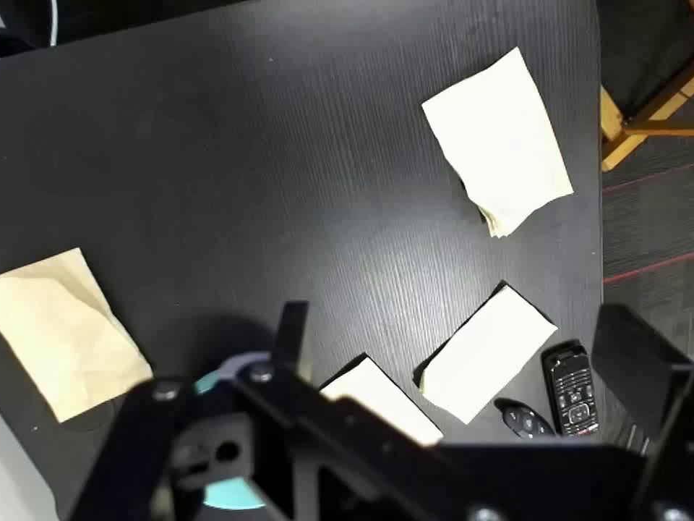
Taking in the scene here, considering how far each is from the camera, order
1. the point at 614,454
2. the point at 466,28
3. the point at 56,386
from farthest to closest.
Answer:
the point at 56,386 > the point at 466,28 > the point at 614,454

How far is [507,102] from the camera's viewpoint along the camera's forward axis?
513mm

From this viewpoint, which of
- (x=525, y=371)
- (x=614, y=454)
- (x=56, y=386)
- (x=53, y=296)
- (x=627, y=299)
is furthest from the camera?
(x=627, y=299)

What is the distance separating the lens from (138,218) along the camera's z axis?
19.81 inches

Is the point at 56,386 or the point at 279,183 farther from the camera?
the point at 56,386

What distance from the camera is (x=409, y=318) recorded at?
0.598 metres

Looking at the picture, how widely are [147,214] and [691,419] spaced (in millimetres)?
486

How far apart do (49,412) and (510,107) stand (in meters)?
0.573

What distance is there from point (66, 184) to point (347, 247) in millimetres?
268

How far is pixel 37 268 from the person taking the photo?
1.653 feet

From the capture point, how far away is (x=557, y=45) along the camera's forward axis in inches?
19.68

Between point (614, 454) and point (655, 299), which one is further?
point (655, 299)

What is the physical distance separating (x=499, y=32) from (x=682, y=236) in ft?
4.845

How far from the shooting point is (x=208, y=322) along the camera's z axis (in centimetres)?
56.0

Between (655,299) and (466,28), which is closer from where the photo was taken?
(466,28)

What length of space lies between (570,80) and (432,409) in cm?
40.3

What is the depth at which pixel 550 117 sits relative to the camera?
0.528 m

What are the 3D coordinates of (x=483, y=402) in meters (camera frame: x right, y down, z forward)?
(0.172, 0.178, 0.663)

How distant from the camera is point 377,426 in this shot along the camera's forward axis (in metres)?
0.091

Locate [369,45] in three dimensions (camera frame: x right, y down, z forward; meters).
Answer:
(0.020, -0.192, 0.475)

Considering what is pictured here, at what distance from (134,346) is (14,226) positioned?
0.161 metres

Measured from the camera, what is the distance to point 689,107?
1462mm

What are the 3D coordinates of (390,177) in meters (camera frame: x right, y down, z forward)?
(0.043, -0.082, 0.527)
